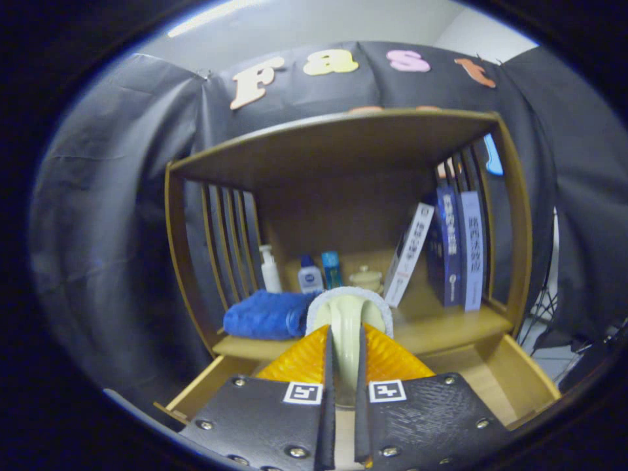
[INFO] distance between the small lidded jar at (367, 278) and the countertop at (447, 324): 9.1 inches
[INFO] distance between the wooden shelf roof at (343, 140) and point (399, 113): 4.4 inches
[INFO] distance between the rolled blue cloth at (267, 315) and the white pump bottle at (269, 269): 7.9 inches
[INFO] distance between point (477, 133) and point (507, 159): 3.4 inches
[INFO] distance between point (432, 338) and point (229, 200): 21.0 inches
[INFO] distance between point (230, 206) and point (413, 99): 29.5 inches
